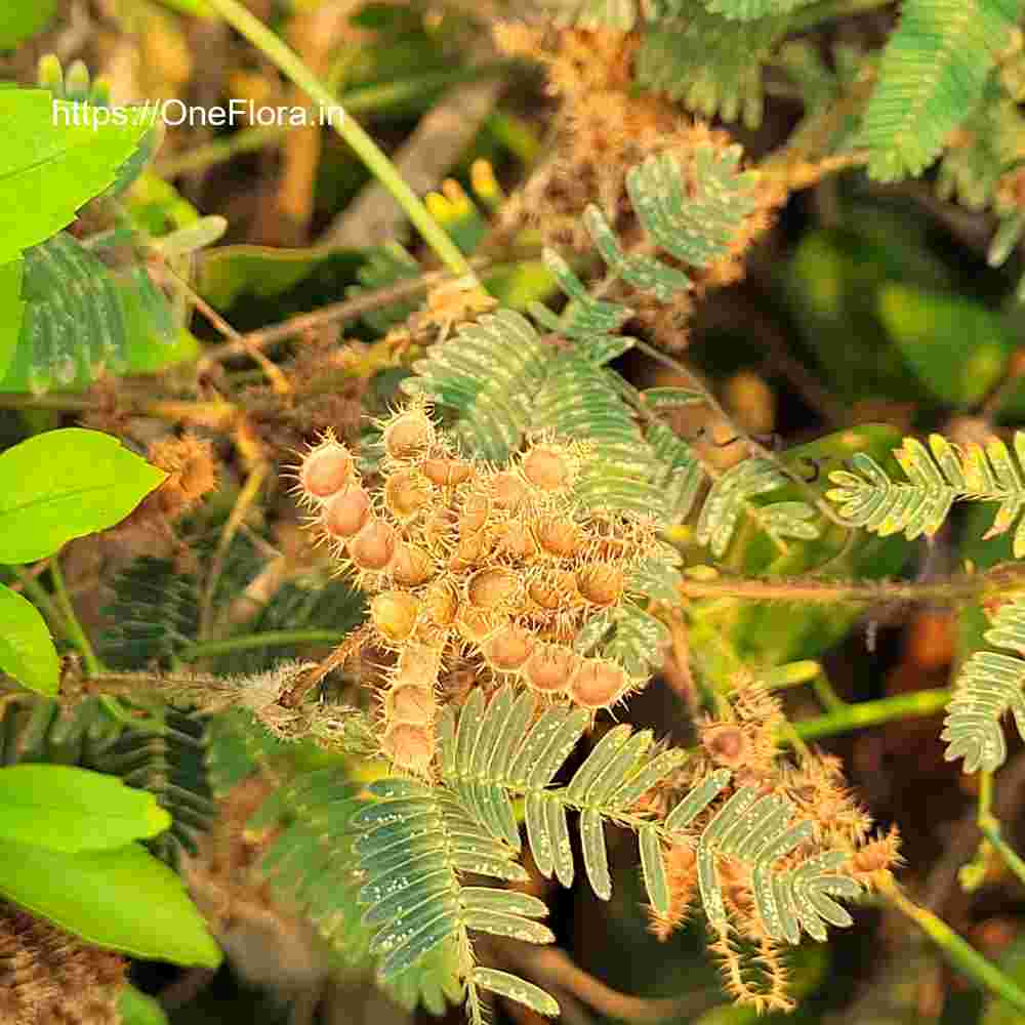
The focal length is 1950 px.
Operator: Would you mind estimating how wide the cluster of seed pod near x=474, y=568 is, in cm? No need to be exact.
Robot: 3 centimetres
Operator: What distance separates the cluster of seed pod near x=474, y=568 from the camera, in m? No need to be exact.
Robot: 0.16 metres
